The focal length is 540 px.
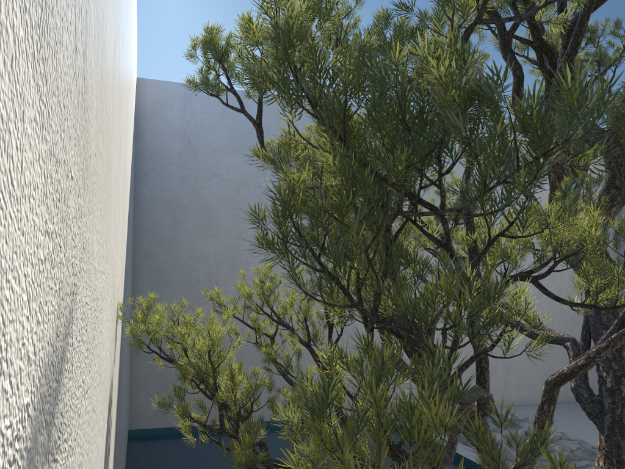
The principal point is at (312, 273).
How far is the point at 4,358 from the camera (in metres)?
0.28

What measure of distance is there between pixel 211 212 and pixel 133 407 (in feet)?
5.41

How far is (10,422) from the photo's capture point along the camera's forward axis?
11.9 inches

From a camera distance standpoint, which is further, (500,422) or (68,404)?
(68,404)

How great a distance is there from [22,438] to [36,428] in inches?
1.9

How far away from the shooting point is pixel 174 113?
4.33m

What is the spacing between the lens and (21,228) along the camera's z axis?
0.32 metres

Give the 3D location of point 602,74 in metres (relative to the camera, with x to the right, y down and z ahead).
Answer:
(1.30, -0.90, 2.43)

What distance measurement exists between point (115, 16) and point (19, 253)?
1081mm

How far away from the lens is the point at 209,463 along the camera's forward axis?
11.6ft

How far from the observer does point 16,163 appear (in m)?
0.30

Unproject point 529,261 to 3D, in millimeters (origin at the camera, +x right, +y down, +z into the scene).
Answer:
(2145, -125, 5338)

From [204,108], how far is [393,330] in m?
4.11

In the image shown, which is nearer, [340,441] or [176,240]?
[340,441]

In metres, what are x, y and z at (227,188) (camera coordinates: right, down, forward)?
(-0.70, -0.70, 4.45)

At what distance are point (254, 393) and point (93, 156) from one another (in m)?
0.91

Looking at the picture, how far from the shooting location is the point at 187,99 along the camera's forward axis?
172 inches

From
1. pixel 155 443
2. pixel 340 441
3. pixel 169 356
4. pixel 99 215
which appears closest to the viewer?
pixel 340 441

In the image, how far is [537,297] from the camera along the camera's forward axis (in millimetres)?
5354

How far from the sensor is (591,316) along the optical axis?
79.0 inches

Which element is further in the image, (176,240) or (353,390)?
(353,390)

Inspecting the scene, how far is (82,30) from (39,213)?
0.33 metres

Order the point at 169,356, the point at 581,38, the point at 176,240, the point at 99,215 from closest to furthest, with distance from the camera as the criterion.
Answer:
the point at 99,215
the point at 581,38
the point at 169,356
the point at 176,240
